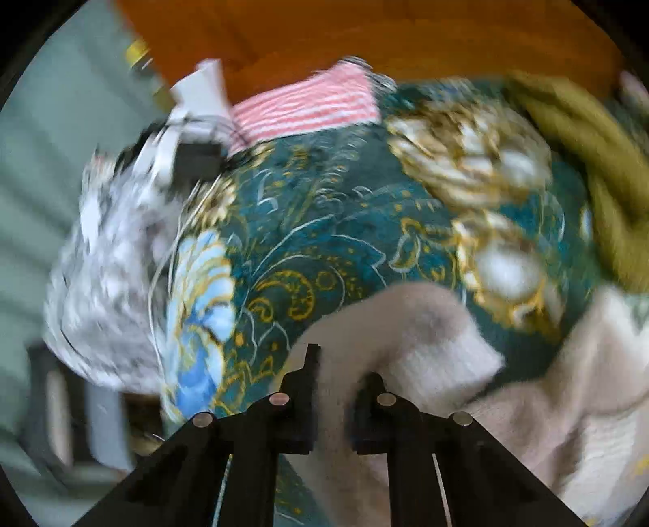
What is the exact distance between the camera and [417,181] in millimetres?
231

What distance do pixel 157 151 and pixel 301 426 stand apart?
0.403 meters

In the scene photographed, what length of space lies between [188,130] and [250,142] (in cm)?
10.6

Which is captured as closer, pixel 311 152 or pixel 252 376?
pixel 252 376

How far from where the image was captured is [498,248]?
0.181 m

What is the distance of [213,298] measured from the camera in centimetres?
23.1

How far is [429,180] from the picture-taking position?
8.94 inches

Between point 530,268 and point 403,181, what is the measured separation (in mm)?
153

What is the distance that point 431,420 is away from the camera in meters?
0.071

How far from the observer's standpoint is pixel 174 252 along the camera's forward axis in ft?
0.930

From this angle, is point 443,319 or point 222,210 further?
point 222,210

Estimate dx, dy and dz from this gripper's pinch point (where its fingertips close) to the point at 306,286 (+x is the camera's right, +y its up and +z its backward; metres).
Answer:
(-0.017, 0.032, -0.082)

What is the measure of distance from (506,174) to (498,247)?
9.9 cm

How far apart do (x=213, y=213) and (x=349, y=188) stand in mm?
179

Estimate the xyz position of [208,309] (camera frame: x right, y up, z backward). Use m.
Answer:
(-0.118, -0.026, -0.228)

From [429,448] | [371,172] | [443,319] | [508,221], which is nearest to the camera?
[429,448]

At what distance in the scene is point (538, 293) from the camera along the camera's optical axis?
0.507 ft

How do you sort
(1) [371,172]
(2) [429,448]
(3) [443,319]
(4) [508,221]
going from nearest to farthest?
1. (2) [429,448]
2. (3) [443,319]
3. (4) [508,221]
4. (1) [371,172]

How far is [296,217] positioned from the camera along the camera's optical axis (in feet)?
0.828

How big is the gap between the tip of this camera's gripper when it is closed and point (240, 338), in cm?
10.9

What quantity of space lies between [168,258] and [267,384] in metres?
0.217

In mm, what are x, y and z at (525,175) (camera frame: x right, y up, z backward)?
(218, 119, -193)

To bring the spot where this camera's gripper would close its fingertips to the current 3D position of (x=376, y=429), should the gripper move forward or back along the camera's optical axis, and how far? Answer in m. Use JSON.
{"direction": "back", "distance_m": 0.061}

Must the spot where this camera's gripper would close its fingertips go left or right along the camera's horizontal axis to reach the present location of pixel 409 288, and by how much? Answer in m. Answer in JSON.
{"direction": "right", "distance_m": 0.045}

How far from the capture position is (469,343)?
0.132 meters

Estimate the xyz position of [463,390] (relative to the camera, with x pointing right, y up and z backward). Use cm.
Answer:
(8.4, -6.6, -12.8)
